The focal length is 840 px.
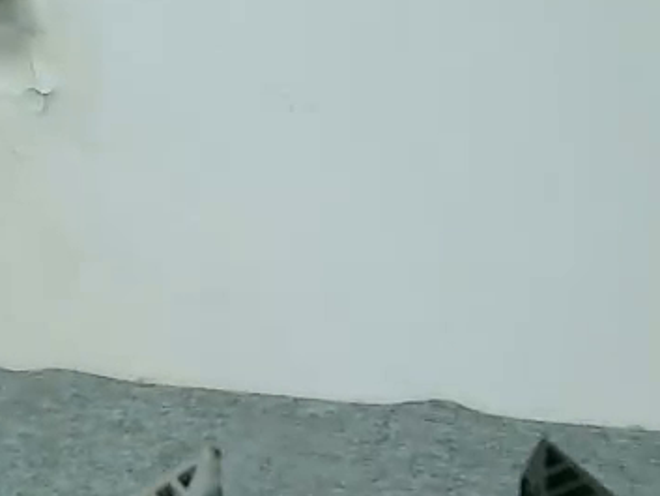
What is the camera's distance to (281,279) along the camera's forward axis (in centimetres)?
47.6

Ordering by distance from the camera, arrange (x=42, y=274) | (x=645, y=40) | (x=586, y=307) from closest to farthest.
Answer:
(x=645, y=40) < (x=586, y=307) < (x=42, y=274)

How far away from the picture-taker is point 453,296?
0.454 meters

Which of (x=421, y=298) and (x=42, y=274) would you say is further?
(x=42, y=274)

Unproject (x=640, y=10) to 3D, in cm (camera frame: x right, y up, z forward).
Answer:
(13.7, 10.4, 38.7)

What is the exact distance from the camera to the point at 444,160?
43.0 centimetres

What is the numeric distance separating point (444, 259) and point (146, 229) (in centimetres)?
17.1

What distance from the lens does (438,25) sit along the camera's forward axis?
410 millimetres

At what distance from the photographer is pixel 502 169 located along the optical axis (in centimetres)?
42.5

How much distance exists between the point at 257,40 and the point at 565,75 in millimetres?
151

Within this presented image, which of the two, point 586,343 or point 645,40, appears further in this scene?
point 586,343

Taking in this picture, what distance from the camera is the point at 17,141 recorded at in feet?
1.604

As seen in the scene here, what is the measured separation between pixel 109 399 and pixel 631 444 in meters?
0.297

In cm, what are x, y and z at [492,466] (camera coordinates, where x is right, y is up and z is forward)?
(8.2, -11.0, 41.8)

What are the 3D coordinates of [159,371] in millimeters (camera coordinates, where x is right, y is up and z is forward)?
(-106, -77, 518)

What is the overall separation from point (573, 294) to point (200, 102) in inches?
8.60

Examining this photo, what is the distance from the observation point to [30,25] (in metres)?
0.461

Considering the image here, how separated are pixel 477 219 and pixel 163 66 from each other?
18.2cm

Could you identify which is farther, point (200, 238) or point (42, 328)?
point (42, 328)

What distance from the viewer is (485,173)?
1.403 ft

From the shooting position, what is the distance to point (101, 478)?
419 millimetres

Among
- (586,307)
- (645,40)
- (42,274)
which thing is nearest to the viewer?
(645,40)

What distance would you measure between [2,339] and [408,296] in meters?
0.269
